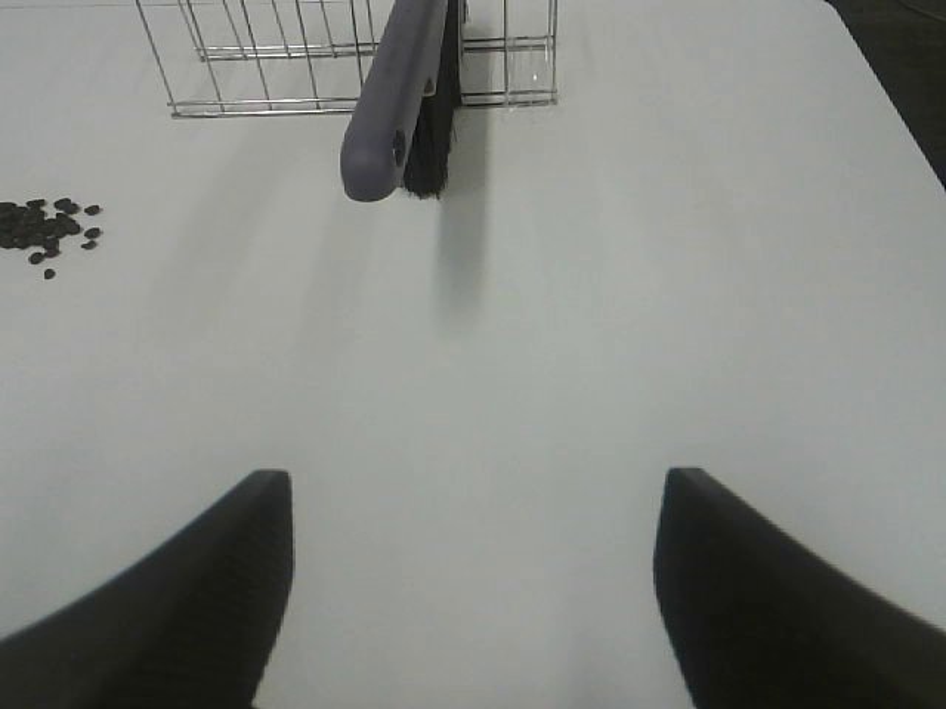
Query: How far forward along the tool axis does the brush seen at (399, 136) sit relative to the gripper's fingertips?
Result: 260 mm
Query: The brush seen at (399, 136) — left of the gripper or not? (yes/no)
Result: yes
